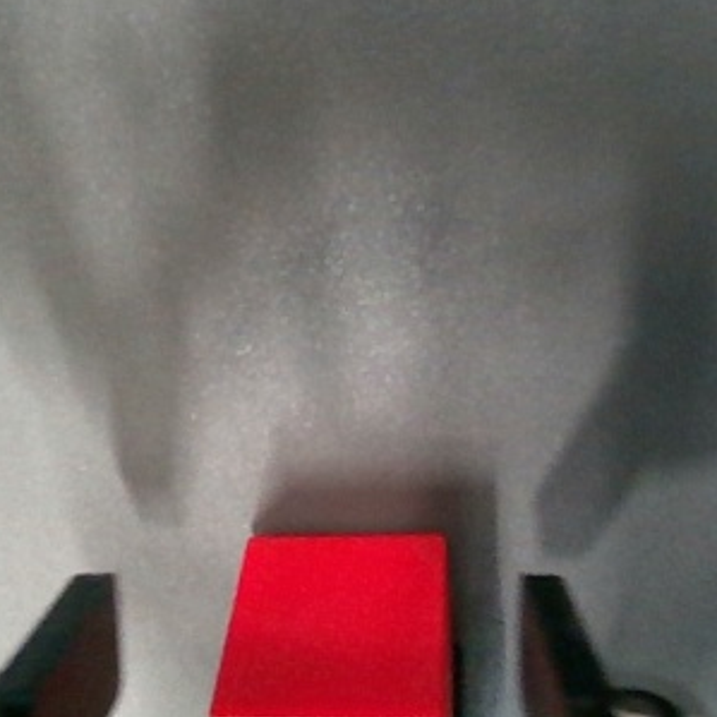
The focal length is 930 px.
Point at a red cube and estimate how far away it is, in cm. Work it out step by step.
Location: (334, 677)
Endpoints: (217, 685), (454, 685)
Span in pixels = 454 - 217 = 237 px
Physical span ≈ 3.4 cm
Distance = focal length × physical span / span in pixels = 930 × 3.4 / 237 = 13.3 cm
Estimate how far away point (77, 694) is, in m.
0.14
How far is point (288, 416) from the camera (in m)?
0.14
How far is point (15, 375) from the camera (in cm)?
13.9
